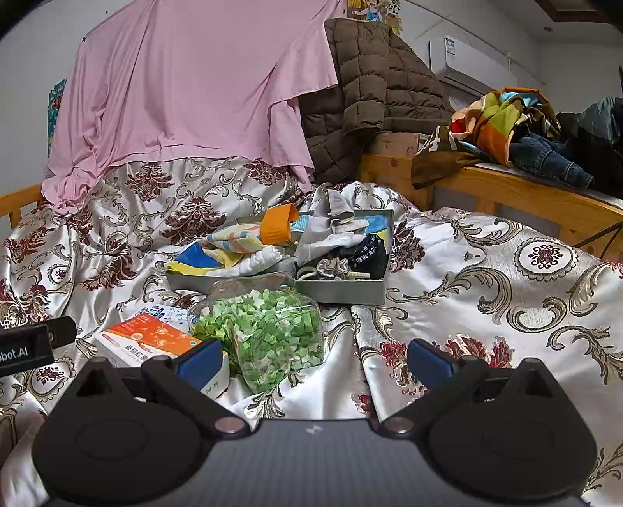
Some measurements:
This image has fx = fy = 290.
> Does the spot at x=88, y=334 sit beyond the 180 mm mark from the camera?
yes
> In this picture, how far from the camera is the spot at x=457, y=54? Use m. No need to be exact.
1.19 m
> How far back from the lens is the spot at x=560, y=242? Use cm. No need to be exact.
26 cm
